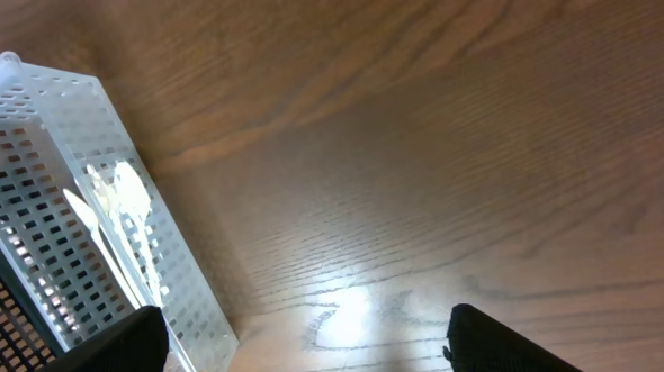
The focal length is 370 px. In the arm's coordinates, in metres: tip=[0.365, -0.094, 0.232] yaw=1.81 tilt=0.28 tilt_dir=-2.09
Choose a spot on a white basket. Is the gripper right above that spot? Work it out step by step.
White basket: at (37, 141)
Spot straight below the gripper: (358, 178)
Error right in the picture ≈ -0.338 m
Error up in the picture ≈ 0.026 m
Picture right, in the arm's axes = (cos(yaw), sin(yaw)) = (cos(1.81), sin(1.81)) = (-0.237, 0.972)
Picture up, in the arm's axes = (-sin(yaw), cos(yaw)) = (-0.972, -0.237)
Move = error right × picture right + error up × picture up = -0.338 × (-0.237, 0.972) + 0.026 × (-0.972, -0.237) = (0.055, -0.335) m
Target = tip + move = (0.365, -0.094) + (0.055, -0.335) = (0.420, -0.429) m
Distance to move = √(0.055² + (-0.335)²) = 0.339 m
Lined up (within 0.02 m)? 0.339 ≥ 0.02, so no
